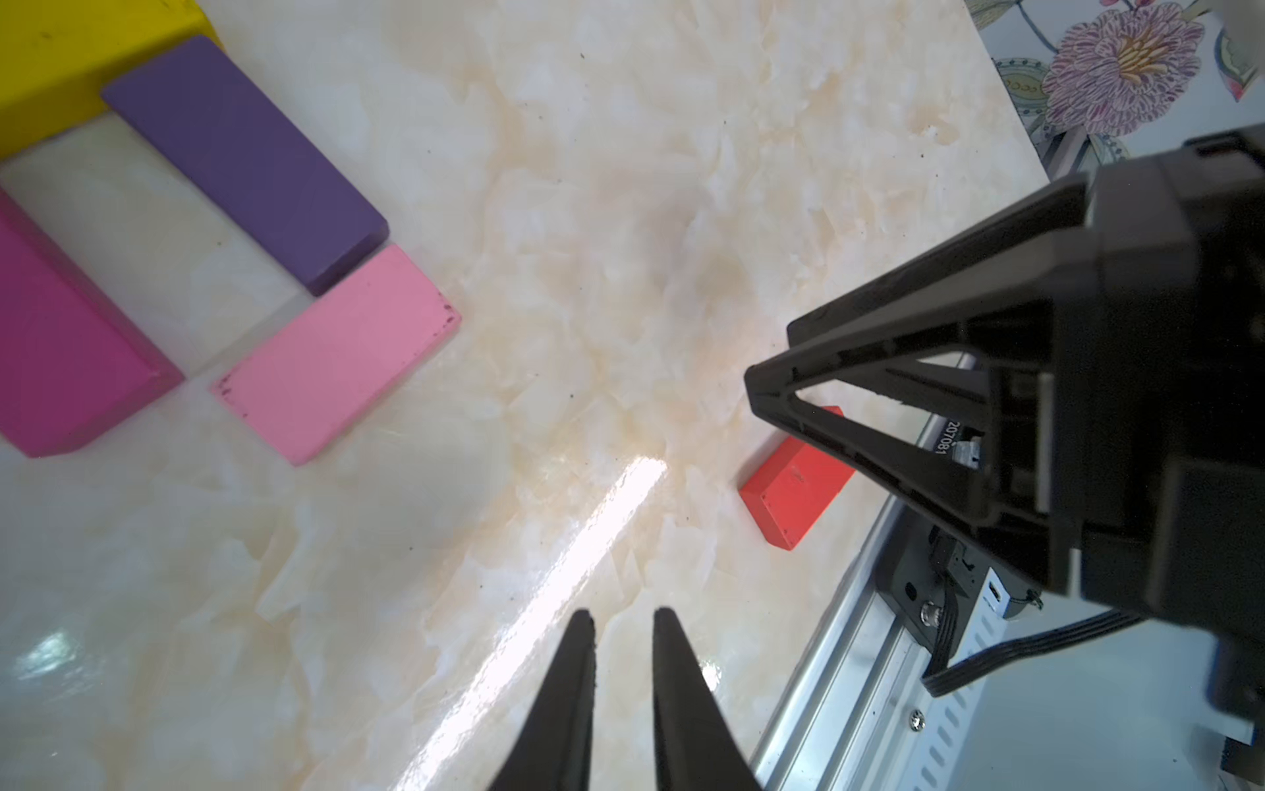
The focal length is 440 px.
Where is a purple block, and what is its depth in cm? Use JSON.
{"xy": [186, 100], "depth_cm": 11.4}
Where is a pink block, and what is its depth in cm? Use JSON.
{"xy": [322, 369], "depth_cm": 12.3}
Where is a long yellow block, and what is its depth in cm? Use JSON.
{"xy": [125, 31], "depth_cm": 10.9}
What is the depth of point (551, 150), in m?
0.17
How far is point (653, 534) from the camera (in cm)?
17.9
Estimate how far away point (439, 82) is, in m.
0.15
